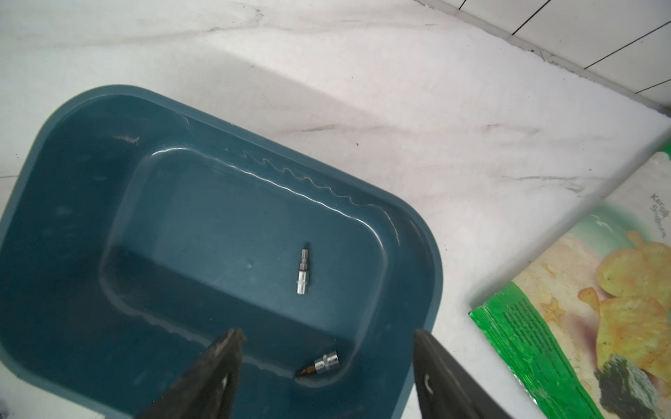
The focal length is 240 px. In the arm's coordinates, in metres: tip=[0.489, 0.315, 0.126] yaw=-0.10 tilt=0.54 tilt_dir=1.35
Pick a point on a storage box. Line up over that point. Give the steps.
Storage box: pixel (72, 181)
Going straight down, the gripper lands at: (321, 284)
Error right in the image ≈ -0.165 m
Error up in the image ≈ 0.071 m
Image right, in the arm's axes = (cos(yaw), sin(yaw)) = (cos(-0.10), sin(-0.10)) = (0.995, -0.100)
Image up, in the arm's axes = (-sin(yaw), cos(yaw)) = (0.100, 0.995)
Move = error right × image right + error up × image up = -0.165 × (0.995, -0.100) + 0.071 × (0.100, 0.995) = (-0.157, 0.087) m
New position = tip + move = (0.489, 0.315) + (-0.157, 0.087) = (0.332, 0.402) m
Length of the move = √((-0.157)² + 0.087²) = 0.179 m
Lined up already (within 0.02 m)? 0.179 ≥ 0.02, so no
